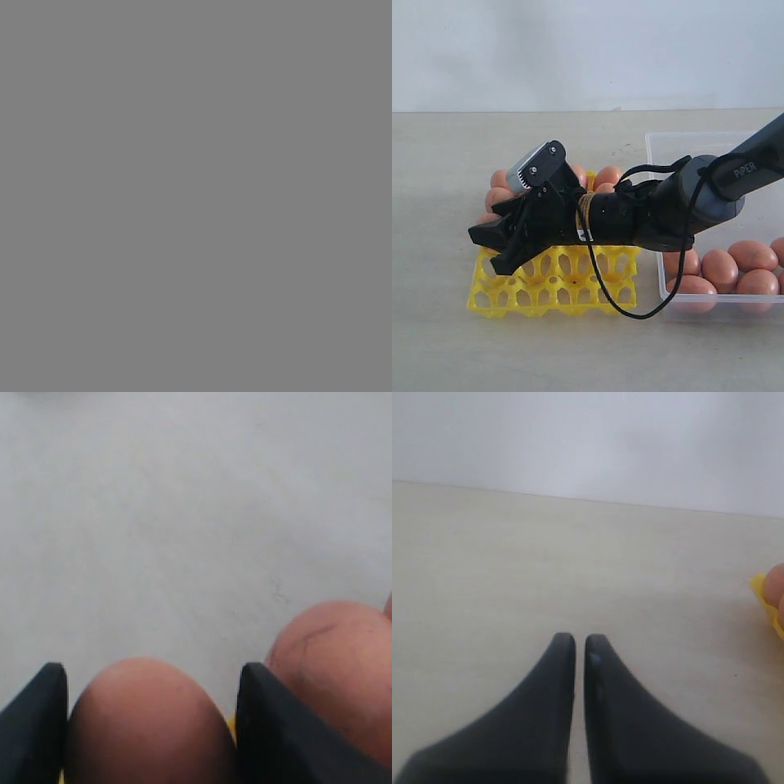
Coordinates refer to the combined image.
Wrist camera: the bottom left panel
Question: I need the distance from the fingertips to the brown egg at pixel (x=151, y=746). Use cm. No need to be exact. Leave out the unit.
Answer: 2

